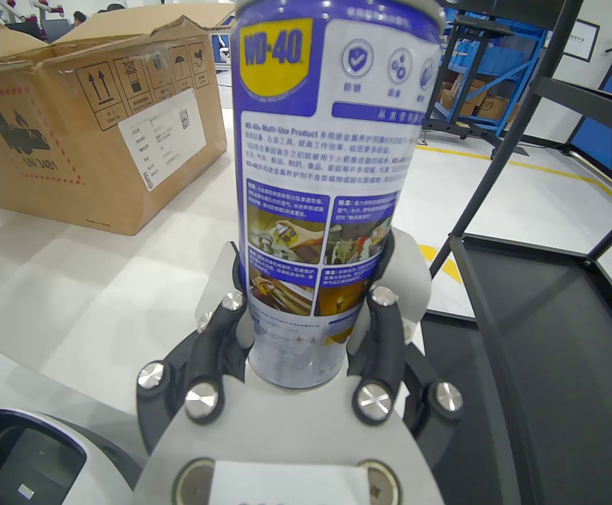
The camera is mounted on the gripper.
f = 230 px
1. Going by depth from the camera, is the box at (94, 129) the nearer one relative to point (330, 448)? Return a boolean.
False
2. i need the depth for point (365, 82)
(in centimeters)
Around 5 centimeters
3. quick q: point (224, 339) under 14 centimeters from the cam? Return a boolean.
True
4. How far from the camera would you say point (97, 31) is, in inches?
Around 13 inches
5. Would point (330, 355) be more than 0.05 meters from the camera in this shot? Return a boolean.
True
